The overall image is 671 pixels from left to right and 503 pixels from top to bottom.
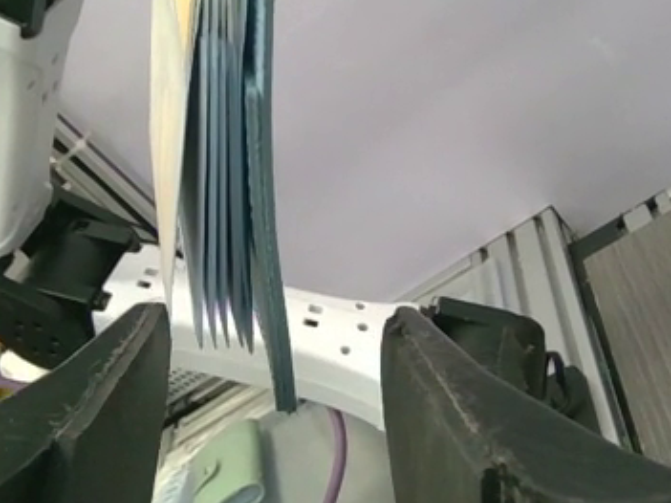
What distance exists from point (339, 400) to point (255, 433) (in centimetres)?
35.9

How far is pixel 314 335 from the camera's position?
0.466 m

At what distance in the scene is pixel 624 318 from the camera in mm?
611

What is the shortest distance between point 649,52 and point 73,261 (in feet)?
1.598

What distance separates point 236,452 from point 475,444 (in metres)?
0.745

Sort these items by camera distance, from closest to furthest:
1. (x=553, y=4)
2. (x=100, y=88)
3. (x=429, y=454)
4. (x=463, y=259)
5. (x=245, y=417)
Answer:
(x=429, y=454)
(x=553, y=4)
(x=100, y=88)
(x=463, y=259)
(x=245, y=417)

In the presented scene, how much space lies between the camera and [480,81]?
710 millimetres

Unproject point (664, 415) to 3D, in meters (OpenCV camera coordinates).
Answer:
(0.202, 0.101, 0.527)

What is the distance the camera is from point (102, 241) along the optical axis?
508 mm

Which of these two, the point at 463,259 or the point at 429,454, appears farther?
the point at 463,259

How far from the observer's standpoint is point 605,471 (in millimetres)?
76

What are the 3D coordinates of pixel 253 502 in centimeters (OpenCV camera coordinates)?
(-7.5, 22.5, 74.9)

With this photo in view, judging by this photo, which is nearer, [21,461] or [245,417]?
[21,461]

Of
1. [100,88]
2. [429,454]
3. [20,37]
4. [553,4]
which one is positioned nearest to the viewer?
[429,454]

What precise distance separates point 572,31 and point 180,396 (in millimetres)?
619

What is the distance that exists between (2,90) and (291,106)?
370 mm

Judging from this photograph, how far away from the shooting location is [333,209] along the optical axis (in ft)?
2.607

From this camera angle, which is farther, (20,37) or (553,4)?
(553,4)

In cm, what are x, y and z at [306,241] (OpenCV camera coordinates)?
(-3.0, -1.0, 81.9)

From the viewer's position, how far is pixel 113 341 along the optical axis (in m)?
0.120

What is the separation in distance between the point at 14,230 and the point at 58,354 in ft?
0.268

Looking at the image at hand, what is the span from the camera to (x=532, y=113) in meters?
0.724

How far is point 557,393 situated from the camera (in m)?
0.573
